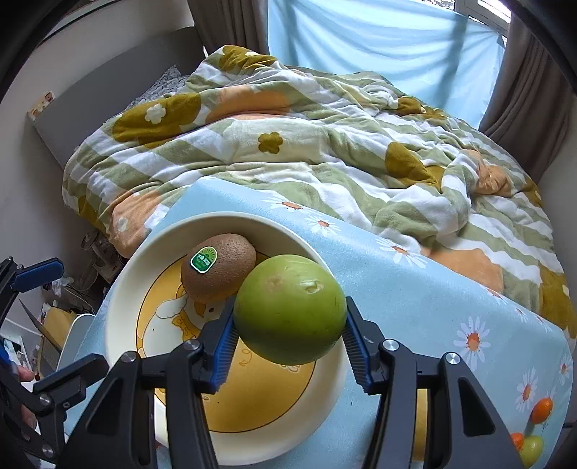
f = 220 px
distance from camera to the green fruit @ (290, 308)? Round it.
Approx. 8 centimetres
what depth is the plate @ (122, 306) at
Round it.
Approx. 15 centimetres
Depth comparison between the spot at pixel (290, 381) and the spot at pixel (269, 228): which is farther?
The spot at pixel (269, 228)
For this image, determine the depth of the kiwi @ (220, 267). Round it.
Approx. 15 centimetres
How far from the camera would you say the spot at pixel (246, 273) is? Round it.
Approx. 16 centimetres
